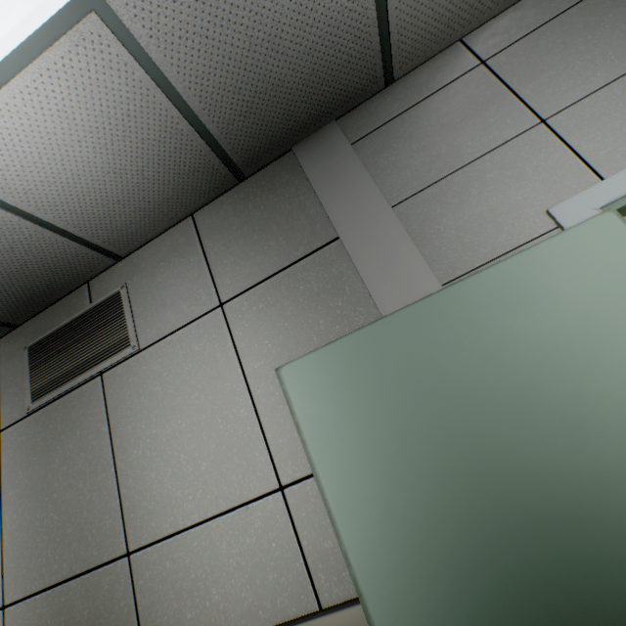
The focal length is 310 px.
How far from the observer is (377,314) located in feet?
4.91

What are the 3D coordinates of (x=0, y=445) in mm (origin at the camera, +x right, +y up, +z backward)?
(-2087, -885, -2090)

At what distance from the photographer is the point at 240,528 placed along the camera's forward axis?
4.77ft

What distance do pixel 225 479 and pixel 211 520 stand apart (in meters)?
0.19

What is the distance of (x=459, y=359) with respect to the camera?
117cm

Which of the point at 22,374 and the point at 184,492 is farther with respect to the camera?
the point at 22,374

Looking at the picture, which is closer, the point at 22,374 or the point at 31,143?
the point at 31,143

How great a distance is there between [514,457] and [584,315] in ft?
1.84

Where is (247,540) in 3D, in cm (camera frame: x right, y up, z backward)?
(-30, -104, -143)

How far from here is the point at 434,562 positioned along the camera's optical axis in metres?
1.01

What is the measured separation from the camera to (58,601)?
5.46 ft

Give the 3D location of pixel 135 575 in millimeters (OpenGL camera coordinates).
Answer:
(-885, -1309, -1561)

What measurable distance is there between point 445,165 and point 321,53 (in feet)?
2.64

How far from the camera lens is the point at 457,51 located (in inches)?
67.3

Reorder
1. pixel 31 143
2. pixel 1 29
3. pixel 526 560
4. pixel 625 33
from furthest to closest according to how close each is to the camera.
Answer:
pixel 625 33 → pixel 31 143 → pixel 1 29 → pixel 526 560

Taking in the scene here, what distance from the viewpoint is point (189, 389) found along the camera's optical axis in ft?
5.67

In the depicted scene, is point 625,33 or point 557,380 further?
point 625,33

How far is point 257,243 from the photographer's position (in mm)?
1827

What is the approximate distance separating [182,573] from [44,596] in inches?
35.8

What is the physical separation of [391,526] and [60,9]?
2.09 m

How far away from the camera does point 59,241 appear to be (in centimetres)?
182

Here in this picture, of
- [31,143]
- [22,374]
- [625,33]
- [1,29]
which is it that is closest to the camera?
[1,29]

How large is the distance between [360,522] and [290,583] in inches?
21.5
